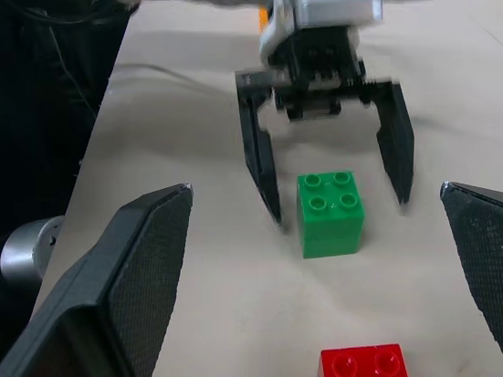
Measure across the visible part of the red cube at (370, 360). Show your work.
True size ≈ 3.2 cm
Opposite edges: (319, 360), (403, 360)
Apparent size = 403 − 319 = 84 px
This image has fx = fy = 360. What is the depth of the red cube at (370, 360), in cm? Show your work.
Depth = focal length × true size / apparent size = 360 × 3.2 / 84 = 13.7 cm
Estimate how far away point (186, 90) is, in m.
0.317
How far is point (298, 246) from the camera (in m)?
0.208
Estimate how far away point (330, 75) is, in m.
0.197
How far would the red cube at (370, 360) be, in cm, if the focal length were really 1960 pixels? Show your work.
Depth = focal length × true size / apparent size = 1960 × 3.2 / 84 = 74.7 cm
